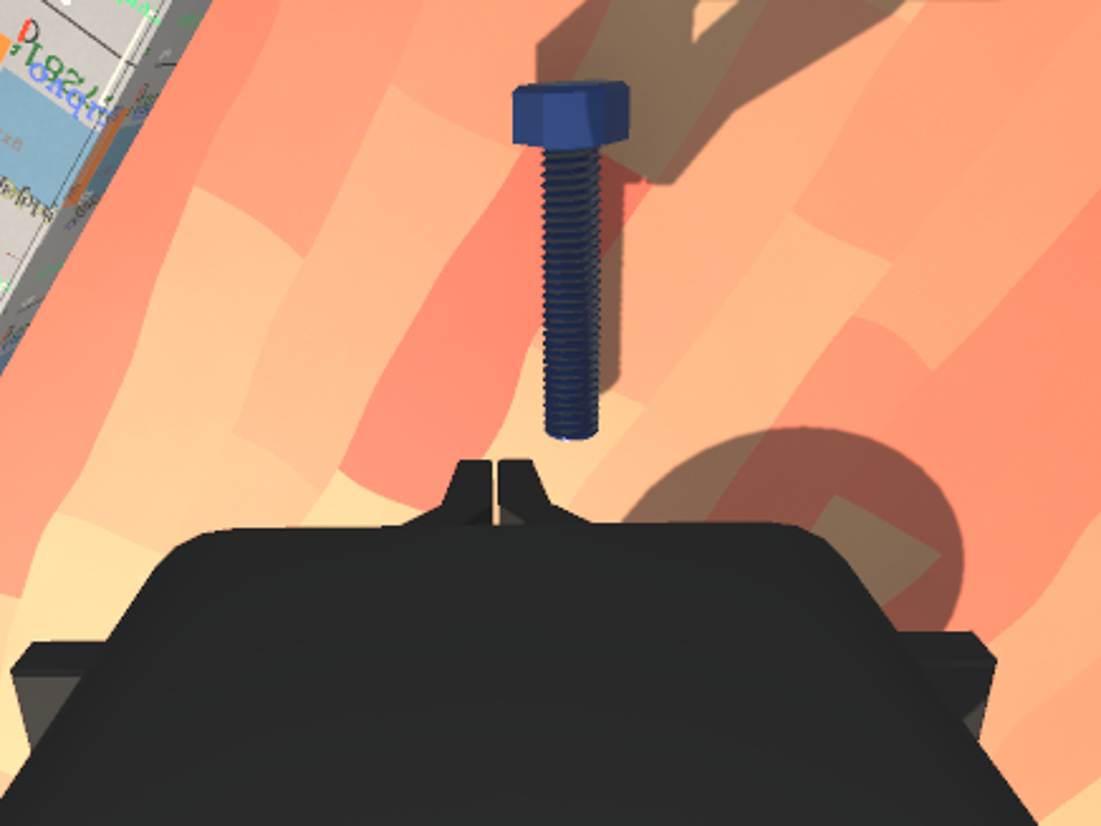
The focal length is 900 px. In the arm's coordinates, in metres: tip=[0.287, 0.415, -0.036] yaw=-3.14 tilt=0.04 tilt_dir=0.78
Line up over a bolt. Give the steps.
Bolt: at (571, 236)
Going straight down, the gripper lands at: (501, 372)
Gap right in the image ≈ 0.014 m
Gap up in the image ≈ 0.033 m
Image right, in the arm's axes = (cos(yaw), sin(yaw)) = (cos(-3.14), sin(-3.14)) = (-1.000, -0.002)
Image up, in the arm's axes = (-sin(yaw), cos(yaw)) = (0.002, -1.000)
Move = gap right × image right + gap up × image up = 0.014 × (-1.000, -0.002) + 0.033 × (0.002, -1.000) = (-0.014, -0.033) m
Target = tip + move = (0.287, 0.415) + (-0.014, -0.033) = (0.273, 0.382) m
Length of the move = √((-0.014)² + (-0.033)²) = 0.036 m
Lined up before the move (within 0.02 m)? 0.036 ≥ 0.02, so no
